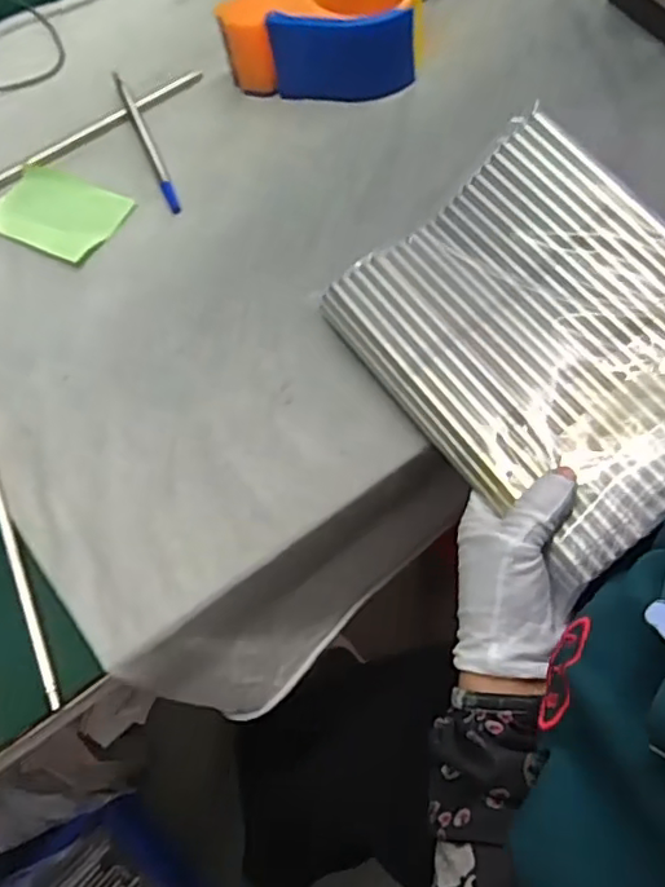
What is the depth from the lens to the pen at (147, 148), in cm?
51.6
